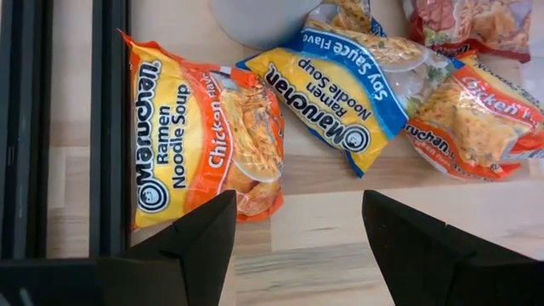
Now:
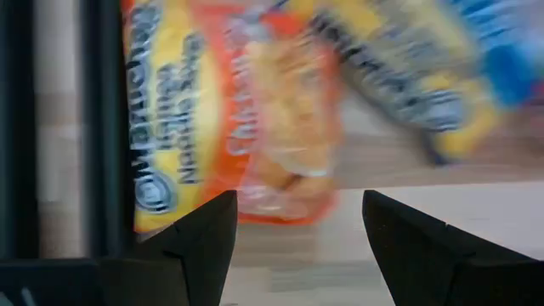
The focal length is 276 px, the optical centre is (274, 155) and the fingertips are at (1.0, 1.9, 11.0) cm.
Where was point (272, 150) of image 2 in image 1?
[240, 164]
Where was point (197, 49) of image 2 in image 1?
[187, 95]
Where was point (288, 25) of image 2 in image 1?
[248, 80]
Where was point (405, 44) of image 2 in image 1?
[327, 95]
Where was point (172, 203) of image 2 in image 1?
[166, 203]
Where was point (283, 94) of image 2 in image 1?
[246, 126]
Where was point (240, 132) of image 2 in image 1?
[217, 151]
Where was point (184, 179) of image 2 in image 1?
[176, 185]
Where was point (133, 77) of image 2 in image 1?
[140, 112]
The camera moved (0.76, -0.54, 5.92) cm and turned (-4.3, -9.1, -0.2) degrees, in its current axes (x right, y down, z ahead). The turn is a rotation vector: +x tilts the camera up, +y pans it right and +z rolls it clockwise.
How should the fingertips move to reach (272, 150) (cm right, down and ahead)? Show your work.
In image 1: (240, 164)
Lens distortion: small
Without the rotation = (240, 164) rotated by (4.3, 9.1, 0.2) degrees = (284, 143)
Shift in x = 284 - 272 = 12 px
Pixels from centre = 284 - 274 = 10 px
Depth = (focal length * move right - pixels from centre * move ahead) / shift = (276 * 0.76 - 10 * 5.92) / 12 = (209.76 - 59.2) / 12 = 150.56 / 12 = 12.5 cm
Right of the camera = (x - centre x) * depth / focal length = (272 - 274) * 12.5 / 276 = -0.1 cm
Down from the camera = (y - centre y) * depth / focal length = (150 - 155) * 12.5 / 276 = -0.2 cm
Offset = (right, down, depth) - fingertips = (-0.1, -0.2, 12.5) - (1.0, 1.9, 11.0) = (-1.1, -2.1, 1.5) cm
Would closing now pinch that exact spot? no
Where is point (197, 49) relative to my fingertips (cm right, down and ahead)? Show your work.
In image 1: (187, 95)
Lens distortion: small
Without the rotation = (187, 95) rotated by (4.3, 9.1, 0.2) degrees = (232, 75)
Shift in x = 232 - 197 = 35 px
Pixels from centre = 232 - 274 = -42 px
Depth = (focal length * move right - pixels from centre * move ahead) / shift = (276 * 0.76 - (-42) * 5.92) / 35 = (209.76 - (-248.64)) / 35 = 458.4 / 35 = 13.1 cm
Right of the camera = (x - centre x) * depth / focal length = (197 - 274) * 13.1 / 276 = -3.7 cm
Down from the camera = (y - centre y) * depth / focal length = (49 - 155) * 13.1 / 276 = -5.0 cm
Offset = (right, down, depth) - fingertips = (-3.7, -5.0, 13.1) - (1.0, 1.9, 11.0) = (-4.7, -6.9, 2.1) cm
Would closing now pinch that exact spot? no
